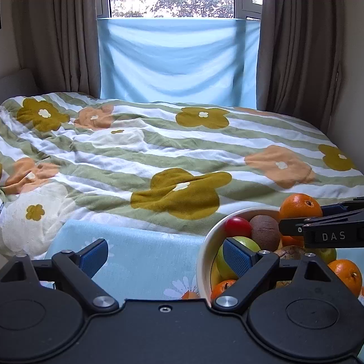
| point column 30, row 74 vs the brown kiwi located at column 264, row 228 closest | brown kiwi located at column 264, row 228 |
| estimated depth of the flowered striped duvet located at column 168, row 157 (millimeters) | 777 |
| dist the small red fruit located at column 237, row 227 to point column 198, row 85 (millimeters) | 1320 |
| camera-to-daisy cloth located at column 140, row 251 distance (millimeters) | 269 |
| viewer distance to point column 303, row 47 (millimeters) | 942 |
| the small red fruit located at column 237, row 227 camera range (millimeters) | 254 |
| shallower of point column 198, row 85 and point column 260, row 275 | point column 260, row 275 |
